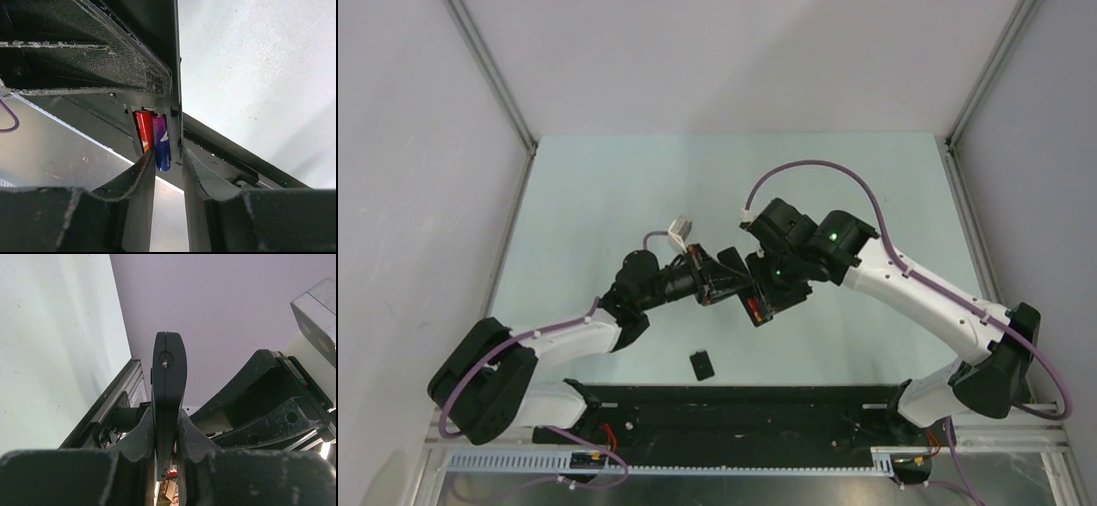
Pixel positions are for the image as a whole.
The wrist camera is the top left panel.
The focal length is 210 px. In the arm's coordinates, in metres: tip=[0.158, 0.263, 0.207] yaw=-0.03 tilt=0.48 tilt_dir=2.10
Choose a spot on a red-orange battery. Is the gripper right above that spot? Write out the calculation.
Red-orange battery: pixel (143, 130)
Spot straight below the gripper: (168, 150)
Error right in the image ≈ -0.014 m
Error up in the image ≈ 0.022 m
Image right, in the arm's axes = (cos(yaw), sin(yaw)) = (cos(-0.03), sin(-0.03)) = (1.000, -0.030)
Image up, in the arm's axes = (-sin(yaw), cos(yaw)) = (0.030, 1.000)
Move = error right * image right + error up * image up = -0.014 * (1.000, -0.030) + 0.022 * (0.030, 1.000) = (-0.013, 0.022) m
Goal = tip + move = (0.158, 0.263) + (-0.013, 0.022) = (0.145, 0.285) m
Distance to move = sqrt((-0.013)^2 + 0.022^2) = 0.026 m
Lined up (within 0.02 m)? 0.026 >= 0.02, so no
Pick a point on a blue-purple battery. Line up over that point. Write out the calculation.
Blue-purple battery: pixel (161, 139)
Spot straight below the gripper: (168, 150)
Error right in the image ≈ -0.001 m
Error up in the image ≈ 0.016 m
Image right, in the arm's axes = (cos(yaw), sin(yaw)) = (cos(-0.03), sin(-0.03)) = (1.000, -0.030)
Image up, in the arm's axes = (-sin(yaw), cos(yaw)) = (0.030, 1.000)
Move = error right * image right + error up * image up = -0.001 * (1.000, -0.030) + 0.016 * (0.030, 1.000) = (-0.001, 0.016) m
Goal = tip + move = (0.158, 0.263) + (-0.001, 0.016) = (0.157, 0.279) m
Distance to move = sqrt((-0.001)^2 + 0.016^2) = 0.016 m
Lined up before moving (within 0.02 m)? 0.016 < 0.02, so yes
